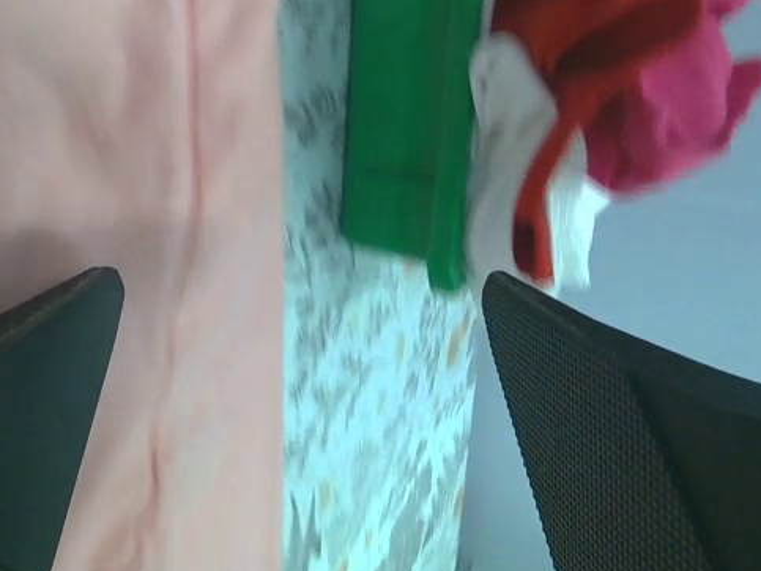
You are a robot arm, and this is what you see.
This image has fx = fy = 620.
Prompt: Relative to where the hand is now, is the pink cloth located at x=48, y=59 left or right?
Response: Left

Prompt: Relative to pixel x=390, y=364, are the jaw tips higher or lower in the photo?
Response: Higher

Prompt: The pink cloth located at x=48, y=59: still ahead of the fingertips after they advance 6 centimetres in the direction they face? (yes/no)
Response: No

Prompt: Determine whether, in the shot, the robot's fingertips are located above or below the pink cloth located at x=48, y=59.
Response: Below

